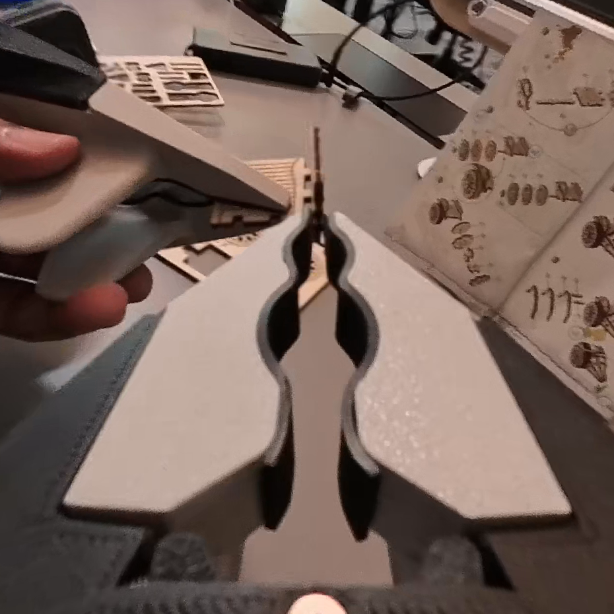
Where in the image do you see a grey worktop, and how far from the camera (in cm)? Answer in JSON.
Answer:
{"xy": [373, 68], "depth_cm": 61.3}

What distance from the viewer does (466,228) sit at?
0.33m

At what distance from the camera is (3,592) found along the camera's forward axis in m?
0.06

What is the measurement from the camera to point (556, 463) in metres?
0.07

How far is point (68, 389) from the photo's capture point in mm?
82

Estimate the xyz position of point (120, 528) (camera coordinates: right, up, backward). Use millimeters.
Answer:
(-22, -25, -66)

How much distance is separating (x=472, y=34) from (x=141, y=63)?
0.911ft

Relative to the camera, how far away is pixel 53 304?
0.16 m

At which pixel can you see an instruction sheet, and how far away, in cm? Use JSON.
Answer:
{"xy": [599, 232], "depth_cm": 29.5}

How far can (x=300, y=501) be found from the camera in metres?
0.23

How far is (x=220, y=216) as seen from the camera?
16.2 cm

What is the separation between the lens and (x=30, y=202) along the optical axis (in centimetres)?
14.2

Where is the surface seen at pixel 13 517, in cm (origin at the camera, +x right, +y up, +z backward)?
(-3.5, -2.4, -6.7)
